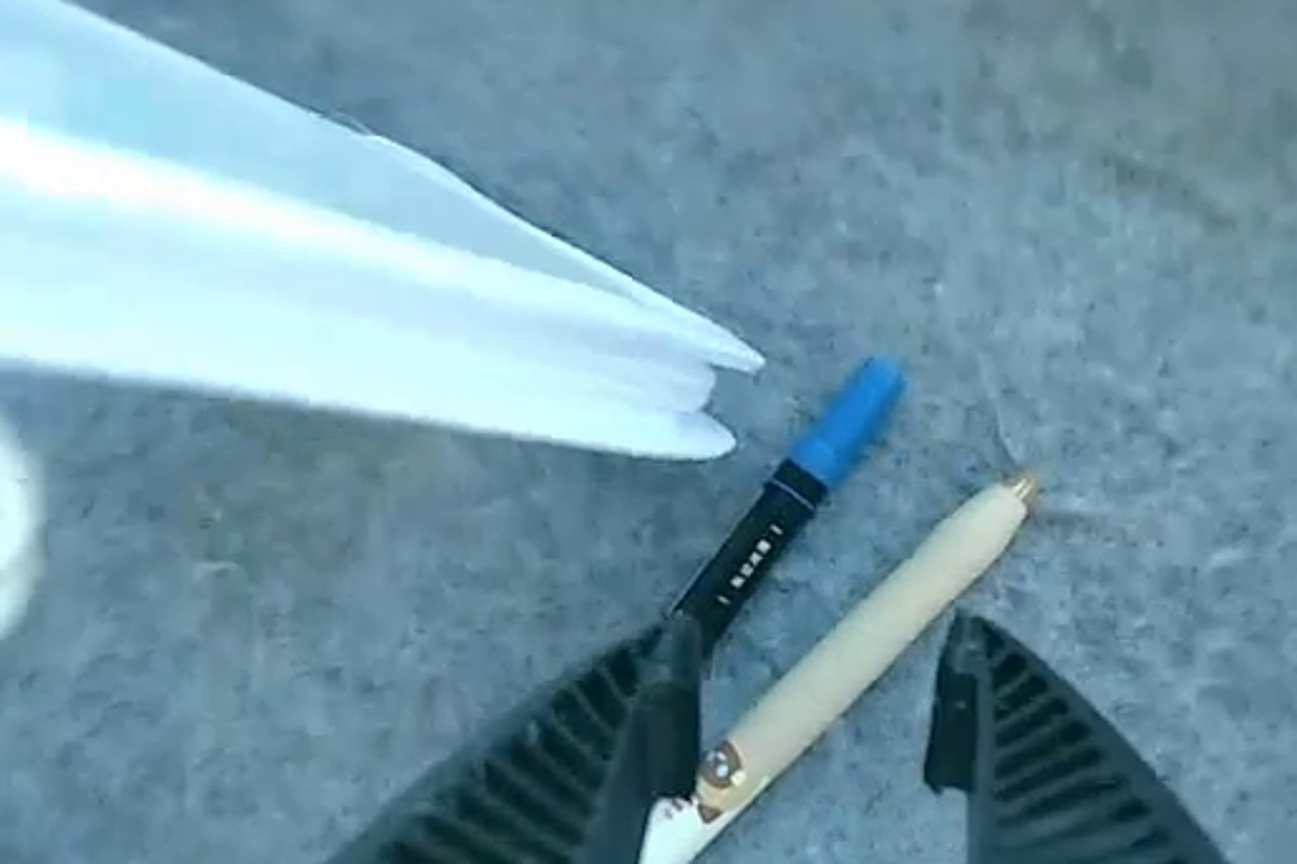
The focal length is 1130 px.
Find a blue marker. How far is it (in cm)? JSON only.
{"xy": [822, 457], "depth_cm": 19.9}
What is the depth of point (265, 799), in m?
0.210
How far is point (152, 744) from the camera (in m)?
0.219
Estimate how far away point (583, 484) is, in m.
0.218
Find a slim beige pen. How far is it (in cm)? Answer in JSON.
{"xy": [973, 537], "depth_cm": 18.9}
